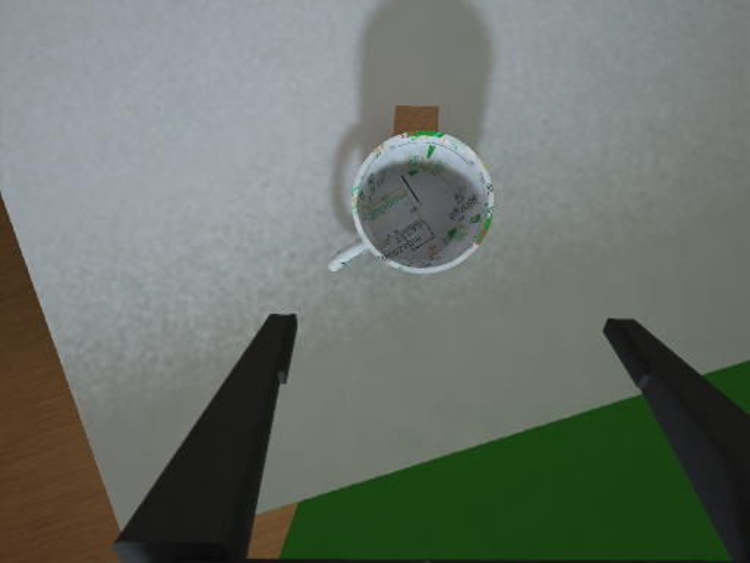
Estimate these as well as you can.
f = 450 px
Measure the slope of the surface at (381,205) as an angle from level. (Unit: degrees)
Around 0 degrees.
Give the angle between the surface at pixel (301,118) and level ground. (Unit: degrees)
Around 0 degrees.
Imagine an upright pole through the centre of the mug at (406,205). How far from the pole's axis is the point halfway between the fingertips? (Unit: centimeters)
Around 6 centimetres.
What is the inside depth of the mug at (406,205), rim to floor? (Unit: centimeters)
Around 9 centimetres.
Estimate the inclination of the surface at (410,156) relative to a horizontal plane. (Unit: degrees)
Around 86 degrees.
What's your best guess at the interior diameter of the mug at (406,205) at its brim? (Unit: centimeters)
Around 9 centimetres.
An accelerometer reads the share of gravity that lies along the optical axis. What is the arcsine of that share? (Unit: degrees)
Around 87 degrees.
